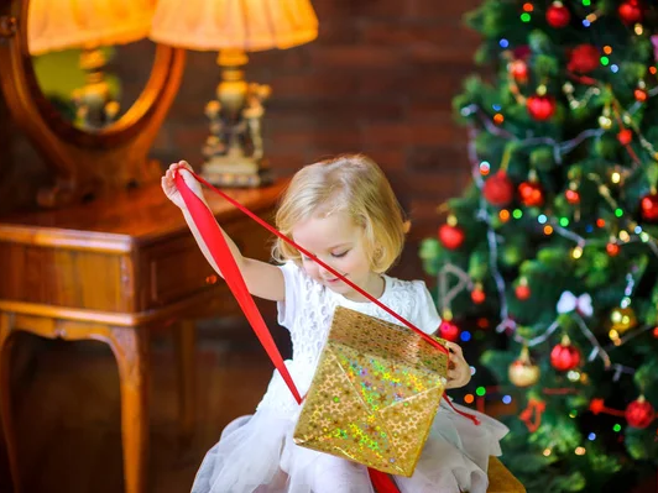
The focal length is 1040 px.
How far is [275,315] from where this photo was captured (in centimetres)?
318

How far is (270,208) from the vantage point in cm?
245

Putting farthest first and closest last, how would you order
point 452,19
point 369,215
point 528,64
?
point 452,19 → point 528,64 → point 369,215

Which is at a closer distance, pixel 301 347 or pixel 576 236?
pixel 301 347

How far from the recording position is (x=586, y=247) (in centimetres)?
242

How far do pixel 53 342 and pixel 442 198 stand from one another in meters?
1.36

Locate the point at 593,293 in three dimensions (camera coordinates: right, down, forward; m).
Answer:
(0.63, 0.11, 2.47)

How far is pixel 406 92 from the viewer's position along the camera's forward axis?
11.0 ft

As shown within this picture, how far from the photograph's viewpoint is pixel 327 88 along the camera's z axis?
3.39 m

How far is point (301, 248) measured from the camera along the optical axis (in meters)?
1.46

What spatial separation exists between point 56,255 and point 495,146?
107 cm

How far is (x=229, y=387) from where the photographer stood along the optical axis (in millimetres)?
3230

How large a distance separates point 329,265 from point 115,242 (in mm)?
673

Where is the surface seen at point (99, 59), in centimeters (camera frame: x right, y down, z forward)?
(-56, -46, 255)

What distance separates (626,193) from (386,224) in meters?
1.06

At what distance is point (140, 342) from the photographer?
2.12 meters

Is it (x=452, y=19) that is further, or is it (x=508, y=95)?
(x=452, y=19)

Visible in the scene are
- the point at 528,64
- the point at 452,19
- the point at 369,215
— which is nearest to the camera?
the point at 369,215

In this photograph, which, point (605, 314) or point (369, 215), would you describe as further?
point (605, 314)

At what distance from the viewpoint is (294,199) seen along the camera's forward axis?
1536mm

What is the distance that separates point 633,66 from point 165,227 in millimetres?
1112

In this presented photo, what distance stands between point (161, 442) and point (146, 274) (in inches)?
34.6

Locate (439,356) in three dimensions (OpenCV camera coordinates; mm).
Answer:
(152, 151, 1429)
